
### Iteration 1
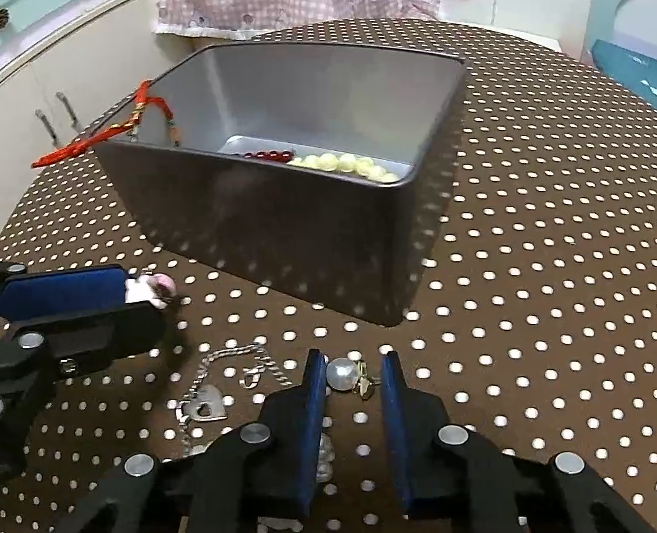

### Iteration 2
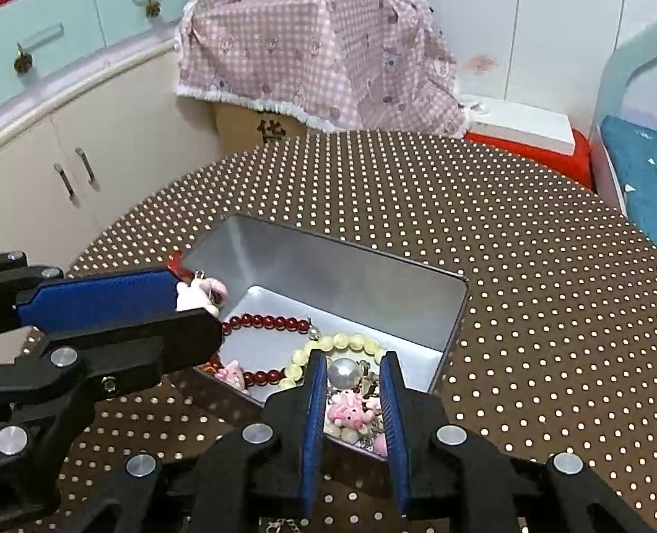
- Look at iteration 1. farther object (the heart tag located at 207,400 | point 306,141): Point 306,141

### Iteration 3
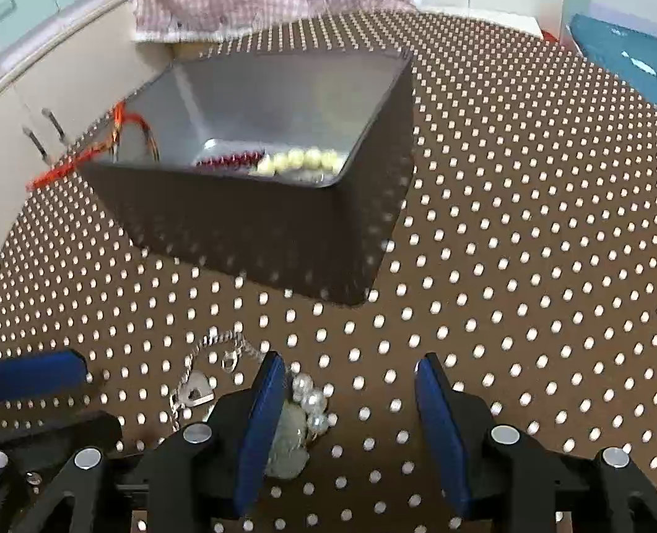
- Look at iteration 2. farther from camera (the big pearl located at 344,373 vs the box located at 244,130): The box
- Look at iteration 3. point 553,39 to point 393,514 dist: 161 centimeters
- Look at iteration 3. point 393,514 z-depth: 11 centimeters
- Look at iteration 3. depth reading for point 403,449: 12 centimeters
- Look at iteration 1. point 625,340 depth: 12 centimeters
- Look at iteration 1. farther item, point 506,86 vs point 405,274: Point 506,86
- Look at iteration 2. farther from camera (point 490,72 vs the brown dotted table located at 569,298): Point 490,72
